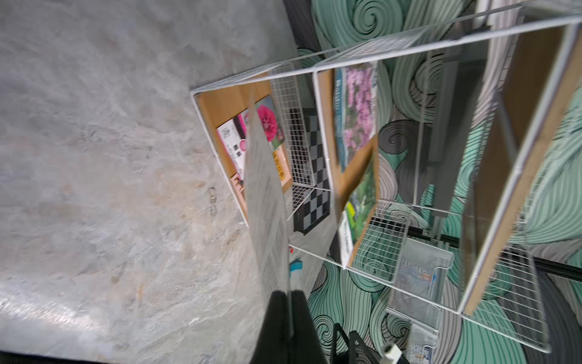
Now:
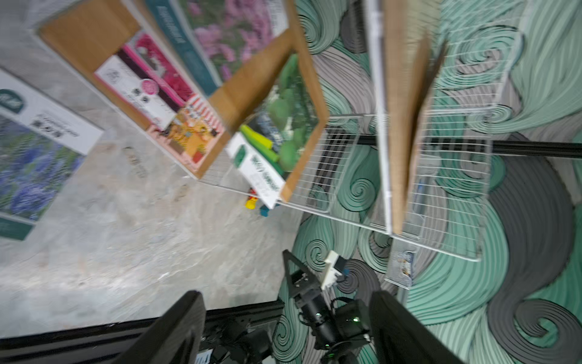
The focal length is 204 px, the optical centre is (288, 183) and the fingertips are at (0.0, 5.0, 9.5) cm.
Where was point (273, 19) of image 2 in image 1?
[371, 128]
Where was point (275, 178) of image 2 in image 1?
[349, 243]
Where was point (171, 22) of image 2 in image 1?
[339, 124]
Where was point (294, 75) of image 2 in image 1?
[372, 165]
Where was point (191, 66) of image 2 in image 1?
[338, 151]
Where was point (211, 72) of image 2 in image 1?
[345, 157]
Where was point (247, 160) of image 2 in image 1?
[343, 223]
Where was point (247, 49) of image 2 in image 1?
[359, 145]
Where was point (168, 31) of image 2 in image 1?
[336, 129]
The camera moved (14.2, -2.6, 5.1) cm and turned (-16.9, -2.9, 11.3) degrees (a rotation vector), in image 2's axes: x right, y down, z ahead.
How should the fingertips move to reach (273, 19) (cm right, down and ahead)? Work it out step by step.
In image 1: (371, 128)
Lens distortion: small
Without the rotation = (371, 128) rotated by (16.9, 2.9, -11.3) degrees = (376, 33)
Shift in x = 376 − 273 = 103 px
Pixels from centre = 376 − 288 = 88 px
Depth = (focal length × move right − pixels from centre × move ahead) / shift = (204 × 14.2 − 88 × 5.1) / 103 = (2896.8 − 448.8) / 103 = 2448 / 103 = 23.8 cm
Right of the camera ≈ -1.7 cm
Down from the camera ≈ -18.0 cm
Offset = (right, down, depth) − fingertips = (-1.7, -18.0, 23.8) − (0.0, 5.0, 9.5) = (-1.7, -23.0, 14.3) cm
Between the fingers? no
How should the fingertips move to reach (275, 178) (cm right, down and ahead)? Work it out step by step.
In image 1: (349, 243)
Lens distortion: small
Without the rotation = (349, 243) rotated by (16.9, 2.9, -11.3) degrees = (363, 168)
Shift in x = 363 − 275 = 88 px
Pixels from centre = 363 − 288 = 75 px
Depth = (focal length × move right − pixels from centre × move ahead) / shift = (204 × 14.2 − 75 × 5.1) / 88 = (2896.8 − 382.5) / 88 = 2514.3 / 88 = 28.6 cm
Right of the camera = (x − centre x) × depth / focal length = (275 − 288) × 28.6 / 204 = -1.8 cm
Down from the camera = (y − centre y) × depth / focal length = (178 − 183) × 28.6 / 204 = -0.7 cm
Offset = (right, down, depth) − fingertips = (-1.8, -0.7, 28.6) − (0.0, 5.0, 9.5) = (-1.8, -5.7, 19.1) cm
Between the fingers? no
